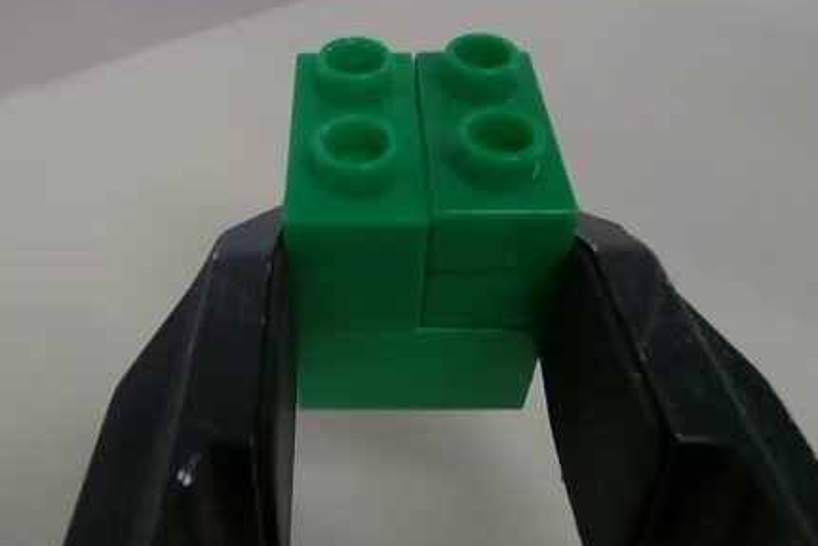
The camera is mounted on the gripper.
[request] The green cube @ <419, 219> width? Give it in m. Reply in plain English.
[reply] The green cube @ <419, 219>: about 0.031m.
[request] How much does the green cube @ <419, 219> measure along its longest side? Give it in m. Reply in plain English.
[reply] 0.047m end to end.
